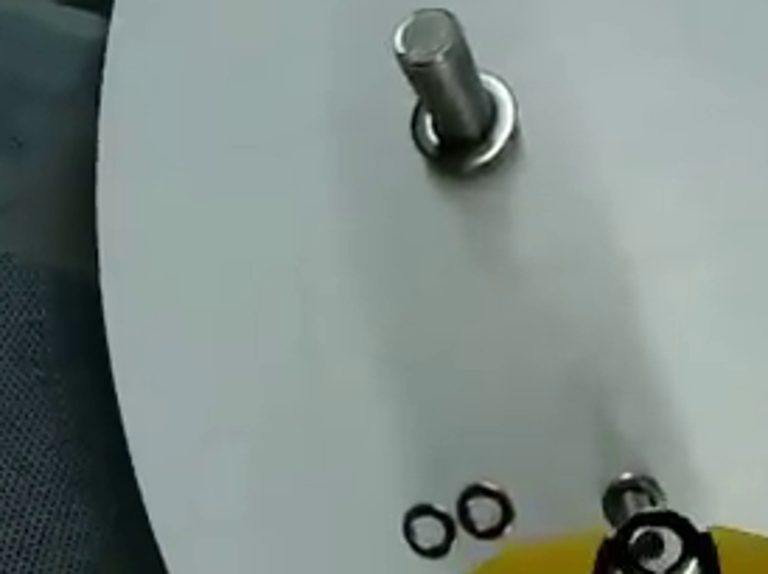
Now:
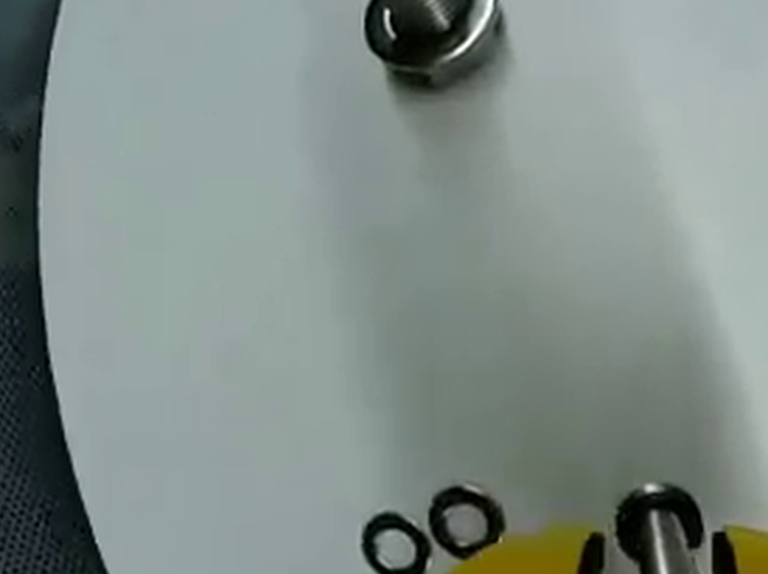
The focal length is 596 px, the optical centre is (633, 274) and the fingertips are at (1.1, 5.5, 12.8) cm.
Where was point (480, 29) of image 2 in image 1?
[503, 139]
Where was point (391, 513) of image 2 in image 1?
[425, 504]
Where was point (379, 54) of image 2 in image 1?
[421, 150]
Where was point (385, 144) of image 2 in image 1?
[422, 220]
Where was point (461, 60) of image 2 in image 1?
[487, 162]
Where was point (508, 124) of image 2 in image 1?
[523, 215]
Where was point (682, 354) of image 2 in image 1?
[665, 388]
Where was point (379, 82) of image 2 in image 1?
[419, 169]
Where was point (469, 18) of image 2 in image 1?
[494, 130]
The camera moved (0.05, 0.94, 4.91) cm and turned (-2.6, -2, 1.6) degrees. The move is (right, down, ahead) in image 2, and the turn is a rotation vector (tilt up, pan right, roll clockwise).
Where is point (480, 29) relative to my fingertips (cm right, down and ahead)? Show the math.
Same point in image 1: (503, 139)
Lens distortion: too large to triangulate
Depth ≈ 13.5 cm
Right of the camera ≈ -3.8 cm
Down from the camera ≈ -6.1 cm
Offset = (right, down, depth) − fingertips = (-3.8, -6.1, 13.5) − (1.1, 5.5, 12.8) = (-4.9, -11.6, 0.7) cm
Would closing now pinch that exact spot? no
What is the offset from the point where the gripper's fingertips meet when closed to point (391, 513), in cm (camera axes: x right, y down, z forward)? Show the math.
Same point in image 1: (425, 504)
Lens distortion: noticeable, but triangulation still works here
With the camera's turn undone = (425, 504) rotated by (2.6, 2, -1.6) degrees = (457, 476)
Parallax in x = 457 − 391 = 66 px
Pixels from centre = 457 − 633 = -176 px
Depth = (focal length × move right − pixels from centre × move ahead) ÷ parallax = (596 × 0.05 − (-176) × 4.91) ÷ 66 = (29.8 − (-864.16)) ÷ 66 = 893.96 ÷ 66 = 13.5 cm
Right of the camera ≈ -6.2 cm
Down from the camera ≈ 6.1 cm
Offset = (right, down, depth) − fingertips = (-6.2, 6.1, 13.5) − (1.1, 5.5, 12.8) = (-7.3, 0.6, 0.7) cm
Would closing now pinch that exact spot? no
